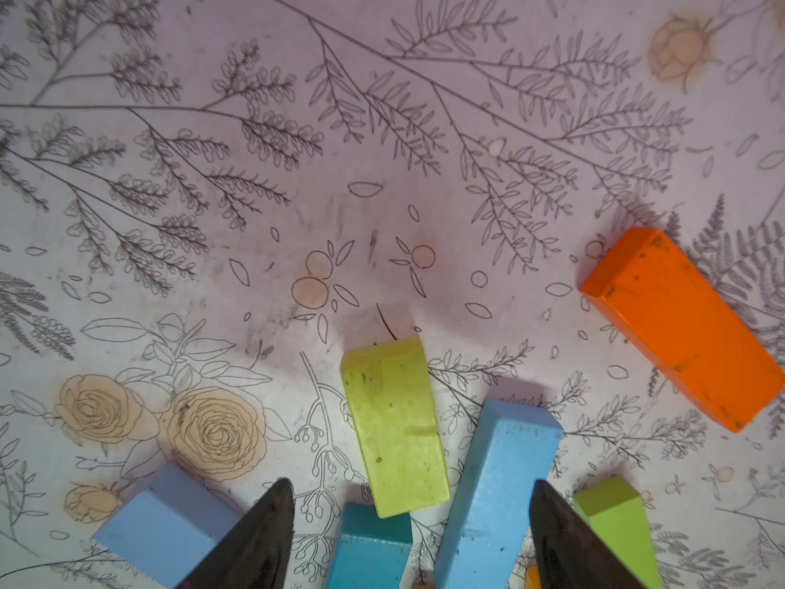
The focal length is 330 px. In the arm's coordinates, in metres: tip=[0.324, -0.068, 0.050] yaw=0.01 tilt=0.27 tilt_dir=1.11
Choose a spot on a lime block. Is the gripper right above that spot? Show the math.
Lime block: pixel (398, 429)
Spot straight below the gripper: (406, 439)
Gap right in the image ≈ -0.003 m
Gap up in the image ≈ 0.004 m
Image right, in the arm's axes = (cos(yaw), sin(yaw)) = (cos(0.01), sin(0.01)) = (1.000, 0.010)
Image up, in the arm's axes = (-sin(yaw), cos(yaw)) = (-0.010, 1.000)
Move = gap right × image right + gap up × image up = -0.003 × (1.000, 0.010) + 0.004 × (-0.010, 1.000) = (-0.003, 0.004) m
Target = tip + move = (0.324, -0.068) + (-0.003, 0.004) = (0.321, -0.064) m
Length of the move = √((-0.003)² + 0.004²) = 0.005 m
Lined up (within 0.02 m)? 0.005 < 0.02, so yes
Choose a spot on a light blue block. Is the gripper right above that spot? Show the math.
Light blue block: pixel (496, 489)
Spot straight below the gripper: (406, 439)
Gap right in the image ≈ 0.035 m
Gap up in the image ≈ -0.024 m
Image right, in the arm's axes = (cos(yaw), sin(yaw)) = (cos(0.01), sin(0.01)) = (1.000, 0.010)
Image up, in the arm's axes = (-sin(yaw), cos(yaw)) = (-0.010, 1.000)
Move = gap right × image right + gap up × image up = 0.035 × (1.000, 0.010) + (-0.024) × (-0.010, 1.000) = (0.035, -0.024) m
Target = tip + move = (0.324, -0.068) + (0.035, -0.024) = (0.359, -0.092) m
Length of the move = √(0.035² + (-0.024)²) = 0.042 m
Lined up (within 0.02 m)? 0.042 ≥ 0.02, so no
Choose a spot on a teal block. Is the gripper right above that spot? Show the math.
Teal block: pixel (370, 546)
Spot straight below the gripper: (406, 439)
Gap right in the image ≈ -0.014 m
Gap up in the image ≈ -0.045 m
Image right, in the arm's axes = (cos(yaw), sin(yaw)) = (cos(0.01), sin(0.01)) = (1.000, 0.010)
Image up, in the arm's axes = (-sin(yaw), cos(yaw)) = (-0.010, 1.000)
Move = gap right × image right + gap up × image up = -0.014 × (1.000, 0.010) + (-0.045) × (-0.010, 1.000) = (-0.014, -0.045) m
Target = tip + move = (0.324, -0.068) + (-0.014, -0.045) = (0.310, -0.113) m
Length of the move = √((-0.014)² + (-0.045)²) = 0.047 m
Lined up (within 0.02 m)? 0.047 ≥ 0.02, so no
